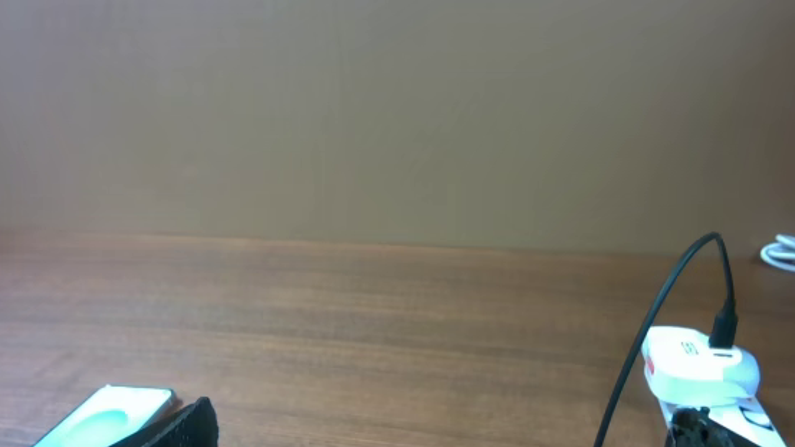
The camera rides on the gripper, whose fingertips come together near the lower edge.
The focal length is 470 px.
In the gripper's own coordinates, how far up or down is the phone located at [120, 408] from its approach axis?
Down: 18.3 centimeters.

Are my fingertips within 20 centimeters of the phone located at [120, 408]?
No.

